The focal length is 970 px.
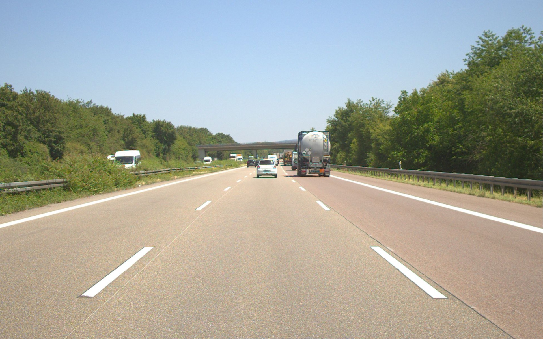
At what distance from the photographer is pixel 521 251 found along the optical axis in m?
16.0

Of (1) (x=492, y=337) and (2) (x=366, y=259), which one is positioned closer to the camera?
(1) (x=492, y=337)

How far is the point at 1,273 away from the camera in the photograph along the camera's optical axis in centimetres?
1276

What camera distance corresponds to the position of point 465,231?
65.9 feet

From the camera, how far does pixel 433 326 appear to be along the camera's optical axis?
8740 millimetres

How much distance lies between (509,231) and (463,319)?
11.3 metres

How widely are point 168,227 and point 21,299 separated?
1034 centimetres

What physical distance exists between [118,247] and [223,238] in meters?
2.50

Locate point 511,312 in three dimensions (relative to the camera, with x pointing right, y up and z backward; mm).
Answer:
(2411, -1449, -9658)

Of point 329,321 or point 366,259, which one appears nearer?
point 329,321

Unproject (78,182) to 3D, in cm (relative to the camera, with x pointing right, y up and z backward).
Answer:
(-778, -67, -3946)

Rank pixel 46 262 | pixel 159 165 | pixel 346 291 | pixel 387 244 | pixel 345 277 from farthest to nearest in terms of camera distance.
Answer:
pixel 159 165
pixel 387 244
pixel 46 262
pixel 345 277
pixel 346 291

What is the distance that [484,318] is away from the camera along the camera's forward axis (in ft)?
30.2

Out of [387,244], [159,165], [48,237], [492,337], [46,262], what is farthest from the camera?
[159,165]

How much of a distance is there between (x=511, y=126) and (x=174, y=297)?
5307cm

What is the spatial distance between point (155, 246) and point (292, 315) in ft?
24.0

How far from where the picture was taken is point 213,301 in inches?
407

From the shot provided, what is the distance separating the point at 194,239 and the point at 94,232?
2.78 m

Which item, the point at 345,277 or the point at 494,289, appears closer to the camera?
the point at 494,289

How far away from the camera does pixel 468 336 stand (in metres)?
8.29

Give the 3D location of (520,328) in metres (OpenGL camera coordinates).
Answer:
(2.25, -1.45, -8.70)

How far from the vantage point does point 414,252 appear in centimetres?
1556

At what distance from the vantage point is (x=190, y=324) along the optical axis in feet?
29.5
